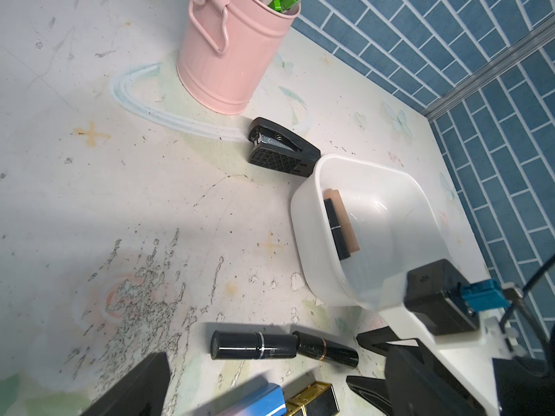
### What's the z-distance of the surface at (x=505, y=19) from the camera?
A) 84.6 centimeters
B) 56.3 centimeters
B)

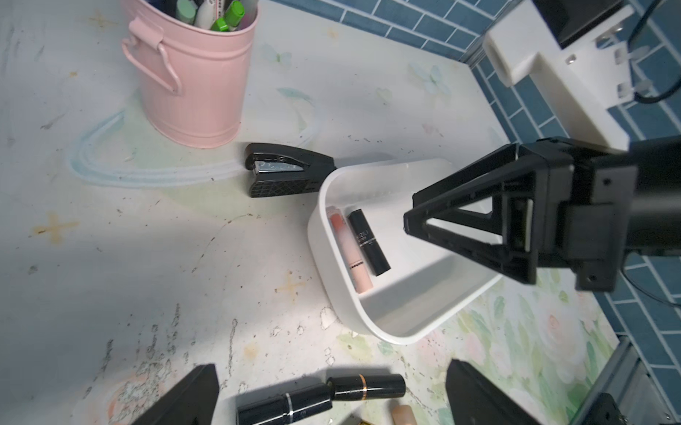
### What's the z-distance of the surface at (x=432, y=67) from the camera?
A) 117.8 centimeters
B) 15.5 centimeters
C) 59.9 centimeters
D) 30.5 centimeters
C)

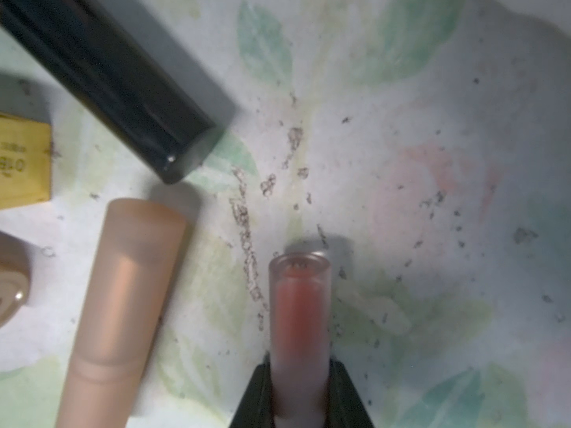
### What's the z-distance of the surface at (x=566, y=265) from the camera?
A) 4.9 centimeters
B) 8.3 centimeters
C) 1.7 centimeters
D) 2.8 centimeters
B)

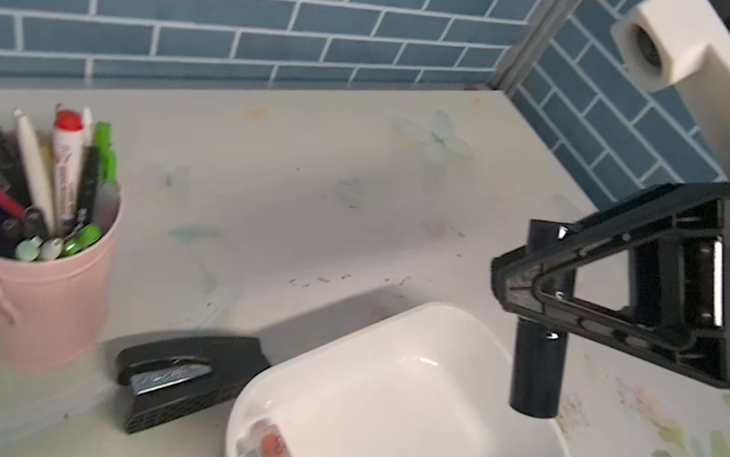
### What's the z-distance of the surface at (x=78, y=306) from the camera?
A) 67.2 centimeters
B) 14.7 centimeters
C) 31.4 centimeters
C)

